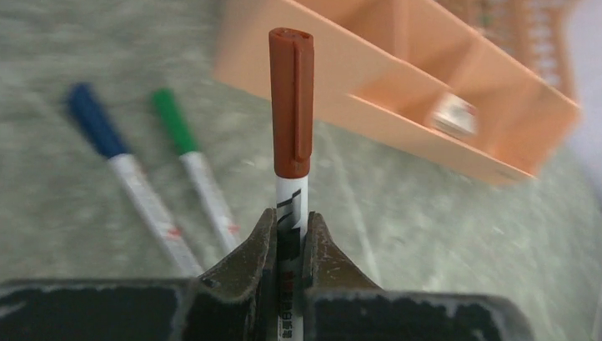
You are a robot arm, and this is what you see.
- is the camera less than 60 centimetres away from the spot at (504, 38)
- Yes
- is the camera less than 12 centimetres away from the spot at (218, 152)
- No
- is the camera less than 20 centimetres away from the spot at (543, 265)
- No
- is the camera less than 50 centimetres away from the spot at (348, 214)
- Yes
- is the camera less than 50 centimetres away from the spot at (231, 213)
- Yes
- is the camera less than 4 centimetres away from the spot at (279, 95)
- No
